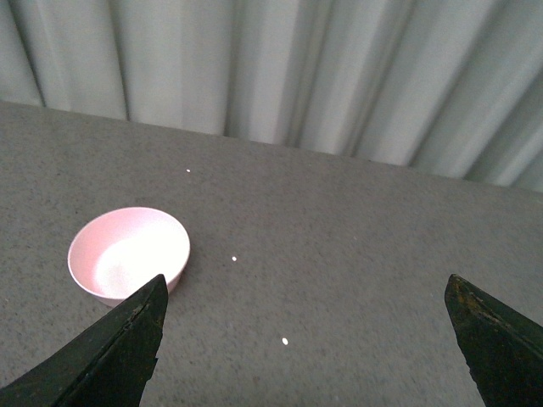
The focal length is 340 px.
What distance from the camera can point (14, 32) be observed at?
0.506 m

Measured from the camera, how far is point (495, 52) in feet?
1.756

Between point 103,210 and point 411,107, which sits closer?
point 103,210

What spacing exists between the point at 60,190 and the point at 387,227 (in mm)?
475

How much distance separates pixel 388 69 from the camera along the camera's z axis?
58.4 centimetres

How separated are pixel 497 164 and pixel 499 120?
11.4 cm

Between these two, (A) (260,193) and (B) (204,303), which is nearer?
(B) (204,303)

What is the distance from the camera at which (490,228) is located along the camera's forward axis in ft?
1.837

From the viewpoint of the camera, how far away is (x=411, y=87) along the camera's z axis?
570 millimetres

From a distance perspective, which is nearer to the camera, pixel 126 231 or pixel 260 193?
pixel 126 231

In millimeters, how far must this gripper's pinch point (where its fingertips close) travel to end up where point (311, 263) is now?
348

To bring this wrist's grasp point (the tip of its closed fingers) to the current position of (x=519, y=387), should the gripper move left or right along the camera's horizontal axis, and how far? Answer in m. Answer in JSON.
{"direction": "right", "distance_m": 0.046}

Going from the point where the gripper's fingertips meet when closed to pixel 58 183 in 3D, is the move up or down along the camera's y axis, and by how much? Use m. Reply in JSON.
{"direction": "up", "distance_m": 0.056}

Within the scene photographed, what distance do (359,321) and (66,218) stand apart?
38.6cm

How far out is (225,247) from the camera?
17.25 inches

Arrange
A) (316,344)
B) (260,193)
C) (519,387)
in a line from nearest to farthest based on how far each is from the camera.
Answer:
(519,387)
(316,344)
(260,193)

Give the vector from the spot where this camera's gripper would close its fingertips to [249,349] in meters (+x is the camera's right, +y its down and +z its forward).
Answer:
(-0.032, 0.125, 0.248)

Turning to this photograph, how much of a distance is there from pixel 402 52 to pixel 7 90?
670 millimetres

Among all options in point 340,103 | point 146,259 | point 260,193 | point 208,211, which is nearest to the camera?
point 146,259

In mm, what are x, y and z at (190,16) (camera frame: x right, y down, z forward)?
(-117, -274, 480)

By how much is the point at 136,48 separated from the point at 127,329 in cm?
56.1

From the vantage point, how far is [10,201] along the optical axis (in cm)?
43.6

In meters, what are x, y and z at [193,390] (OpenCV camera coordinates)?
(-0.073, 0.171, 0.313)

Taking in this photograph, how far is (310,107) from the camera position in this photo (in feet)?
2.060

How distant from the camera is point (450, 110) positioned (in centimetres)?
62.3

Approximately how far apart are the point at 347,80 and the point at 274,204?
0.243 m

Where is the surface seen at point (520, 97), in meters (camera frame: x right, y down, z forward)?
(0.417, -0.186, 0.562)
